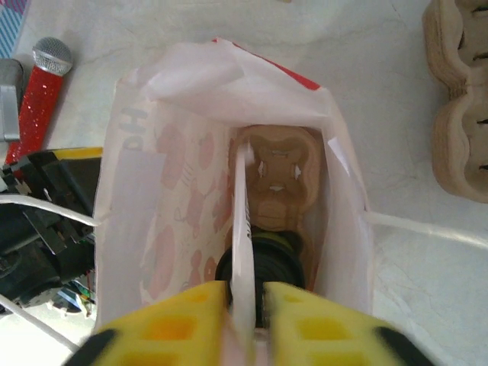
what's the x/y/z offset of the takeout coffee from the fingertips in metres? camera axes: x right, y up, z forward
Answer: (0.036, -0.033, 0.189)
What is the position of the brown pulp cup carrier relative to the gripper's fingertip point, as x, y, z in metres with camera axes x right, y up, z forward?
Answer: (0.048, 0.056, 0.295)
